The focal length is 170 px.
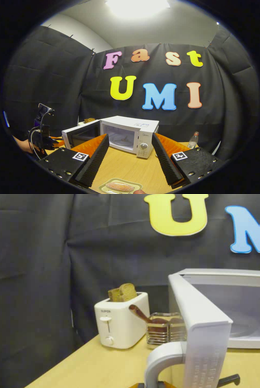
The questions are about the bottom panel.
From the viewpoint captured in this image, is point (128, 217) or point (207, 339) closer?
point (207, 339)

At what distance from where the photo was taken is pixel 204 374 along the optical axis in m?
0.10

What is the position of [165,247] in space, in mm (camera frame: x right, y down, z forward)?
(180, -265, 818)

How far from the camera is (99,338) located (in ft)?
2.08

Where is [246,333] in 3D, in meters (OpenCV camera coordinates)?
(0.374, 0.147, 0.414)

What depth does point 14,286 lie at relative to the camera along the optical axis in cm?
62.1

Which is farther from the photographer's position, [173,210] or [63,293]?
[63,293]

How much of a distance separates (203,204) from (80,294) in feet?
3.05

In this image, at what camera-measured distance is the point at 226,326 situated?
0.09 meters

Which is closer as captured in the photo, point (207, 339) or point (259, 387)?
point (207, 339)

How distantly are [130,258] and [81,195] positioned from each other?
0.64m

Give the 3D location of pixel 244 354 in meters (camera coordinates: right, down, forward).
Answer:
(0.343, 0.210, 0.368)

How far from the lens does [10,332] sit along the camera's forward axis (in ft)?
1.89

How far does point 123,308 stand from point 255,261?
73.8cm

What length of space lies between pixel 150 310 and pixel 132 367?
498mm

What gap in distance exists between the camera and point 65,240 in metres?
0.91

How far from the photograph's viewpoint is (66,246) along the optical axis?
36.02 inches

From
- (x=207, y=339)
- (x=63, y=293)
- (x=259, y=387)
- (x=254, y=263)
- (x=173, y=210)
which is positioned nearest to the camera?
(x=207, y=339)

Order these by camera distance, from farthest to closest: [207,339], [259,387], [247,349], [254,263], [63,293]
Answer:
[63,293]
[254,263]
[247,349]
[259,387]
[207,339]

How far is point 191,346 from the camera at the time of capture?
0.329 ft

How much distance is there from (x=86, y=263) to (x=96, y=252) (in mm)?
91

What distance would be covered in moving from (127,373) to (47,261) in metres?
0.74

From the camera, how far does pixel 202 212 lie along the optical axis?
723 mm
